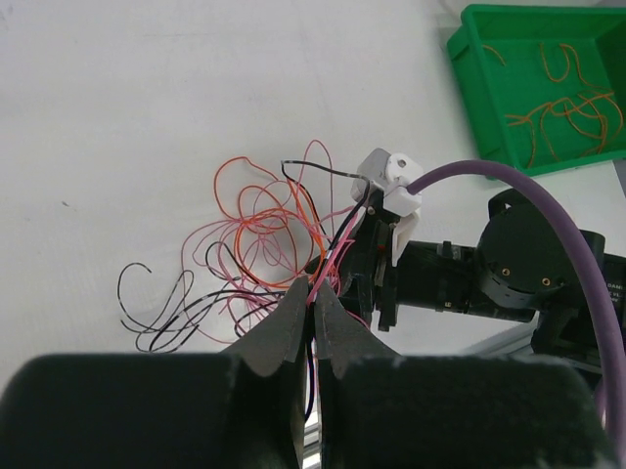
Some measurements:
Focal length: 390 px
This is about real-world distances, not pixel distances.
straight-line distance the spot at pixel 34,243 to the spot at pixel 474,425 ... 42.1 cm.
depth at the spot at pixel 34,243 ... 35.6 cm.
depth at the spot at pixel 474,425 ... 2.8 cm.
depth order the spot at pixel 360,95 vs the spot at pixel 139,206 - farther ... The spot at pixel 360,95.
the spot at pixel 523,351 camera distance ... 50.3 cm.
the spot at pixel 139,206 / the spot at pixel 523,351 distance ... 51.3 cm.
